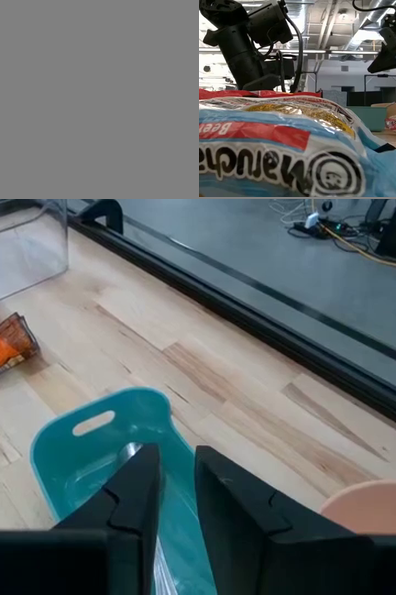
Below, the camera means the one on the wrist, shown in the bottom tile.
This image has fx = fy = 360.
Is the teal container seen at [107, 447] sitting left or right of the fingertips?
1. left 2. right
1

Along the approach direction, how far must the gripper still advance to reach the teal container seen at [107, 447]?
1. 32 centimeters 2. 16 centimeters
2

